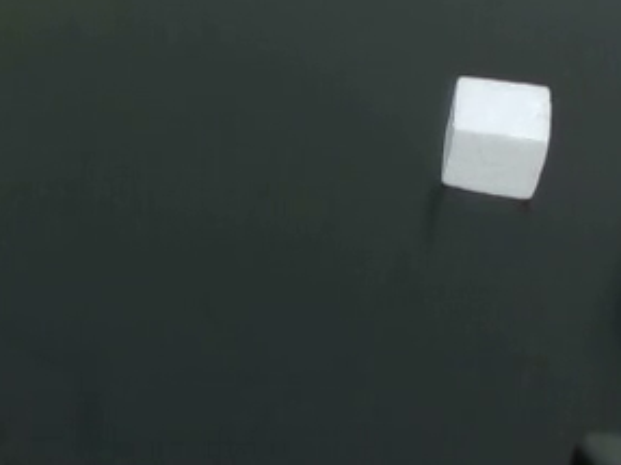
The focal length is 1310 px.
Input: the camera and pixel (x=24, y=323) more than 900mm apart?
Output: no
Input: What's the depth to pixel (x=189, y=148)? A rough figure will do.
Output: ~497mm
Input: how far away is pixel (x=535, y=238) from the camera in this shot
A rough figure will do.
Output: ~481mm
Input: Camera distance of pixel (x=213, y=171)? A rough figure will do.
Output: ~489mm
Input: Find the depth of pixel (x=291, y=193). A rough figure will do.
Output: ~484mm
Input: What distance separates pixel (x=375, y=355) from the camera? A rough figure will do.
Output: ~427mm
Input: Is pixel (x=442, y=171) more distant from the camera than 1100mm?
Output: no
